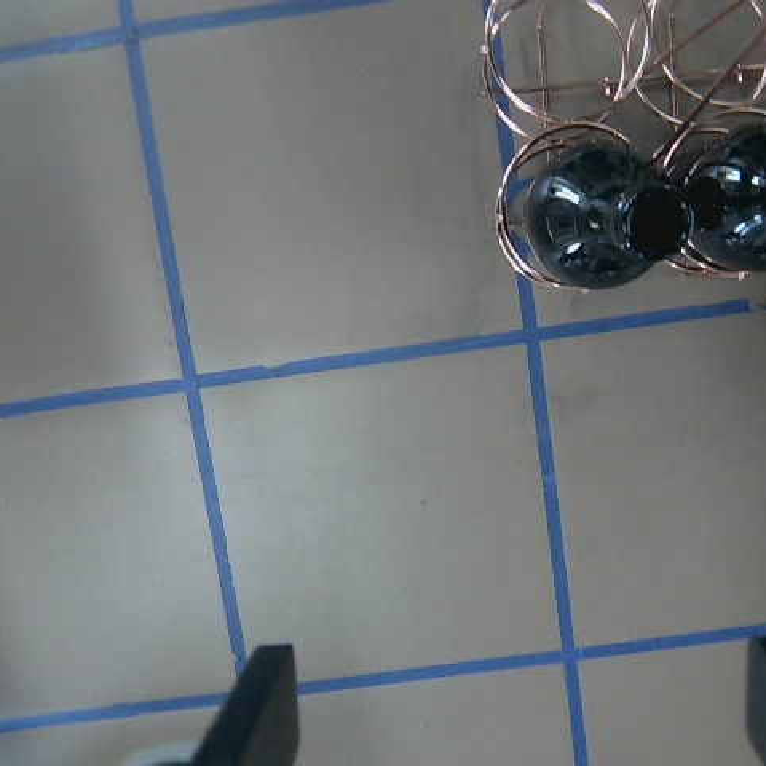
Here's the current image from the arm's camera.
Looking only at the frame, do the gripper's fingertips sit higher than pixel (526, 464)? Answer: No.
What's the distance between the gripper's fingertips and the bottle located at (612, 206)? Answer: About 17.3 centimeters.
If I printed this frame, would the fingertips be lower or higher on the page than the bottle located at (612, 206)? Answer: Lower.
